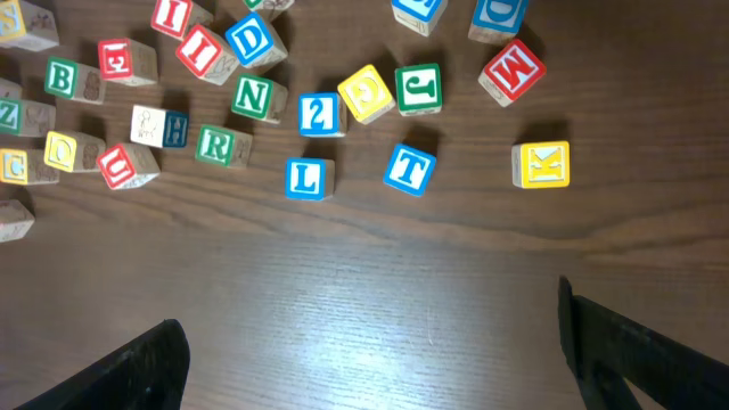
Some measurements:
To point right at the yellow block @ (362, 89), I need to shift 0.0 cm right and 3.6 cm up.
From the lens, the yellow block @ (362, 89) is about 26.4 cm away.
